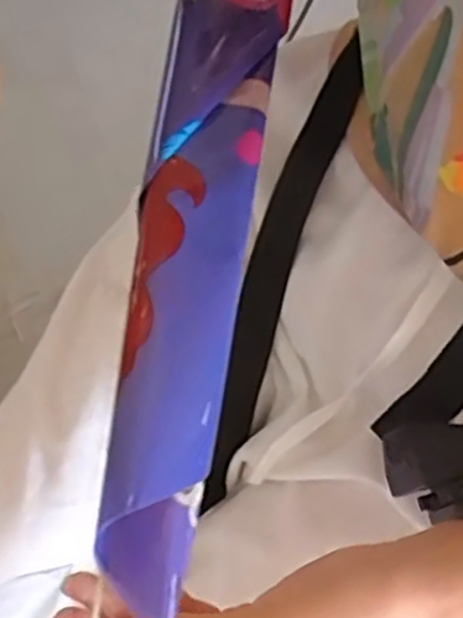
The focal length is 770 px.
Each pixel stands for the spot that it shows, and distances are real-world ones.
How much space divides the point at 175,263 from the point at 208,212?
0.099ft

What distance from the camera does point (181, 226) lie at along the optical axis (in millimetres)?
303

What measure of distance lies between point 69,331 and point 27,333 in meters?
0.600

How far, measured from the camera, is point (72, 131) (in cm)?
116.7

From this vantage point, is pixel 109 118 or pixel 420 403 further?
pixel 109 118

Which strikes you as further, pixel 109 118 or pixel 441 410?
pixel 109 118

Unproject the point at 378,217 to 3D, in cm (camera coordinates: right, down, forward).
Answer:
(7.2, -4.5, 38.8)

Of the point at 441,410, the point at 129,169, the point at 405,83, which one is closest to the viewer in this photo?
the point at 405,83

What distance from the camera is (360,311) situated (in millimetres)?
389

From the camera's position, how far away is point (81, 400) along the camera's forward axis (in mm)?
434

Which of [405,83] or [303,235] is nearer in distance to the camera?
[405,83]

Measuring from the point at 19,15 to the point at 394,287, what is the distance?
5.367 ft

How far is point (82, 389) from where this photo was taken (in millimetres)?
435

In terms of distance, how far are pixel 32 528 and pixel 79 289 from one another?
0.143 meters

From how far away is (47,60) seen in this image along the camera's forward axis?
1.169 m

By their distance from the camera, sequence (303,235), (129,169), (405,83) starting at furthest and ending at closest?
(129,169) > (303,235) > (405,83)

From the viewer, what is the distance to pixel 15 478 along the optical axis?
43.6 centimetres

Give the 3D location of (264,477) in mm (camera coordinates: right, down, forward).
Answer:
(18, 97, 441)

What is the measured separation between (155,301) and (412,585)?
5.60 inches

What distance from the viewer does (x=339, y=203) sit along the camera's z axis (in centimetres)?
40.5

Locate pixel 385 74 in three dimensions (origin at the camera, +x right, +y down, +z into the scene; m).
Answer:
(0.059, -0.090, 0.305)

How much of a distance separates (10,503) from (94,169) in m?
0.730

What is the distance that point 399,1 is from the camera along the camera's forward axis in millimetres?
283
